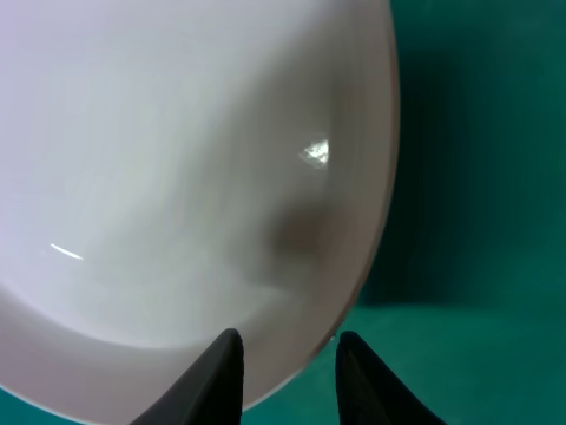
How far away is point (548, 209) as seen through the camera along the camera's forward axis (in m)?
0.089

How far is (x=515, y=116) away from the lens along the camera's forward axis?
86mm

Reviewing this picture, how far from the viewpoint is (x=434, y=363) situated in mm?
109

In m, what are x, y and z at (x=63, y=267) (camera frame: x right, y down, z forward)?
(-0.075, 0.019, 0.131)

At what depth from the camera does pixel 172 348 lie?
4.92 inches

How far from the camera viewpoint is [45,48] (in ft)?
0.351

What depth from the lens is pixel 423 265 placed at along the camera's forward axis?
10.1 centimetres

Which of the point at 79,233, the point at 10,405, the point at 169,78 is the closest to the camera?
the point at 169,78

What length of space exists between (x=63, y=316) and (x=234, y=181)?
0.287 ft

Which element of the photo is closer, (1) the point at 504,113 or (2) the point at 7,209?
(1) the point at 504,113

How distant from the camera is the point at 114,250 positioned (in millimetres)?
122

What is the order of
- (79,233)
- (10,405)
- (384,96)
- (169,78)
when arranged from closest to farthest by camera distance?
1. (384,96)
2. (169,78)
3. (79,233)
4. (10,405)

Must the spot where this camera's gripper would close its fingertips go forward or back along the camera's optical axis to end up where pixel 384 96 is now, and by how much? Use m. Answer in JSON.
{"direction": "back", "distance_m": 0.018}

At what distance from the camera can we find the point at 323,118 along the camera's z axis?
0.088 meters

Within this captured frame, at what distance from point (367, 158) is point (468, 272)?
0.143 ft

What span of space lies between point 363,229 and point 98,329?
0.338 feet

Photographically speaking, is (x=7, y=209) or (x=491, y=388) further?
(x=7, y=209)

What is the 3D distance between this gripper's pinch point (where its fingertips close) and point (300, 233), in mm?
29

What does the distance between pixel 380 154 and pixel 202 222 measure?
54 mm

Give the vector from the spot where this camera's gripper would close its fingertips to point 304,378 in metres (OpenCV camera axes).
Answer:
(0.006, 0.019, 0.028)

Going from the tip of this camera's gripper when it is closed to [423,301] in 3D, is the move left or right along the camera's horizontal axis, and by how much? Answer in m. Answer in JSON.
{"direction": "right", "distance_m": 0.038}

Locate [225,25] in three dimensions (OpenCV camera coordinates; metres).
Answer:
(-0.013, -0.044, 0.090)

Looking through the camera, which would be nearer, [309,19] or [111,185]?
[309,19]

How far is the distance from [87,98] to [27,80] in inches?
1.06

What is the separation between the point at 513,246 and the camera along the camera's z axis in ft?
0.308

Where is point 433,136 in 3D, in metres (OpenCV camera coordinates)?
(0.036, -0.018, 0.092)
